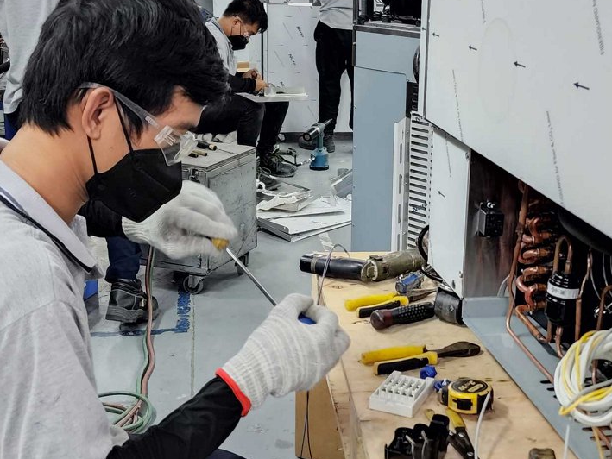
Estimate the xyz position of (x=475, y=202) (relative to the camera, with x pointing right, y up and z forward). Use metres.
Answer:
(0.29, 0.05, 1.48)

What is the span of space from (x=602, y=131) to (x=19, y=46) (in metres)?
2.70

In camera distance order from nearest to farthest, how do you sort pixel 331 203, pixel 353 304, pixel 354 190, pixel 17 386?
1. pixel 17 386
2. pixel 353 304
3. pixel 354 190
4. pixel 331 203

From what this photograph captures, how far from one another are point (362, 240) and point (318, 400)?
3.25ft

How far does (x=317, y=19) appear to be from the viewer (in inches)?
238

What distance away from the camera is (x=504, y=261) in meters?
1.55

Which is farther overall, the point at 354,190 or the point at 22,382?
the point at 354,190

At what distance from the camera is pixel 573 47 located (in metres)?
1.03

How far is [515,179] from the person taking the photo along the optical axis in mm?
1517

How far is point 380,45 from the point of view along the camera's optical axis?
2.80 m

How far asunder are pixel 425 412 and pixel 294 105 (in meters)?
5.10

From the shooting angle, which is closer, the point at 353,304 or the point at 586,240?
the point at 586,240

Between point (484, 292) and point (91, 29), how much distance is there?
836mm

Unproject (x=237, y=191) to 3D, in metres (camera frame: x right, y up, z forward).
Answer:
(-0.29, 0.16, 3.74)

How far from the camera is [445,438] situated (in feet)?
3.89

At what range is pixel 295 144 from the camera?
635 centimetres

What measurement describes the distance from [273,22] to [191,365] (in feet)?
11.6

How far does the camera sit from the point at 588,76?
0.99 metres

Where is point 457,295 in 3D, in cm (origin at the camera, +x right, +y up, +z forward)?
(28, -12, 159)

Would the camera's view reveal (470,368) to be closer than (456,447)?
No

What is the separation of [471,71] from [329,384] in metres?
0.58

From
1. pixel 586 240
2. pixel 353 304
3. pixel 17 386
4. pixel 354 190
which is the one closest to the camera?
pixel 17 386

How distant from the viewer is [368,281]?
1.85 m
